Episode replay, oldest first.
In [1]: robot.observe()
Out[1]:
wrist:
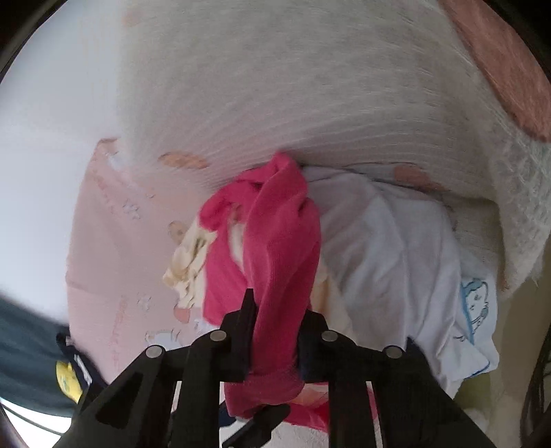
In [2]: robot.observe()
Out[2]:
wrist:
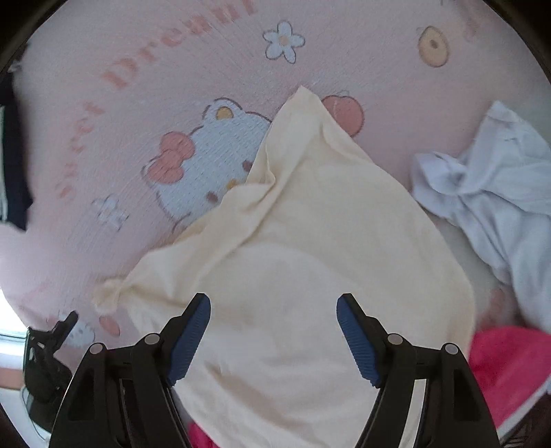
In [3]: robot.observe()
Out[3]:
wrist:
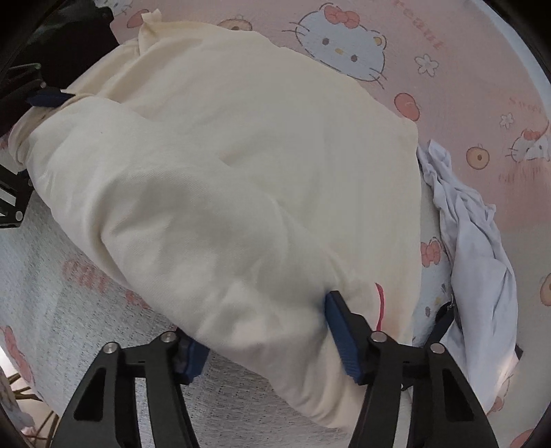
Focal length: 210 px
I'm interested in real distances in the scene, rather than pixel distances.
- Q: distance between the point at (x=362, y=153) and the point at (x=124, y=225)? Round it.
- Approx. 21 centimeters.
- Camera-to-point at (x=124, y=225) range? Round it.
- Approx. 8 centimeters.
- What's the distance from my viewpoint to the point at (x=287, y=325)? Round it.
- Approx. 9 centimeters.
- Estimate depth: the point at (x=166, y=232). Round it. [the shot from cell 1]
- Approx. 44 centimeters.
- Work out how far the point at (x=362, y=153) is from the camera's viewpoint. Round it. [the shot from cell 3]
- Approx. 20 centimeters.
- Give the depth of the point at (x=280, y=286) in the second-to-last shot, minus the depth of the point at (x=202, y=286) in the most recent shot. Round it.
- 15 centimeters.
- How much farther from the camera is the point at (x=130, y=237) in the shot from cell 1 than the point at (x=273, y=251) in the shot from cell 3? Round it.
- 33 centimeters.
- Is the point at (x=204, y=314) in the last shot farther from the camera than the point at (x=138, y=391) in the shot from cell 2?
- Yes.
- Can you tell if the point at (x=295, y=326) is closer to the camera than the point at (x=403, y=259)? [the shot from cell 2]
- No.
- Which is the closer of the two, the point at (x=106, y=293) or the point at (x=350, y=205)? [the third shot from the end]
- The point at (x=350, y=205).
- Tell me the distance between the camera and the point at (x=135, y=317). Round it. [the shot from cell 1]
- Approx. 43 centimeters.
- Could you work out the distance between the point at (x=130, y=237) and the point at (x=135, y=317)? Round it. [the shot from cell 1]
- Approx. 20 centimeters.
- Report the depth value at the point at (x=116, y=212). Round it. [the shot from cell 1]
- Approx. 41 centimeters.
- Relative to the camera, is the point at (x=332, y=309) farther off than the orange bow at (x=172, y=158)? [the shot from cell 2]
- No.
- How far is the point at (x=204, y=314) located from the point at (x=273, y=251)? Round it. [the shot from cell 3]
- Approx. 4 centimeters.
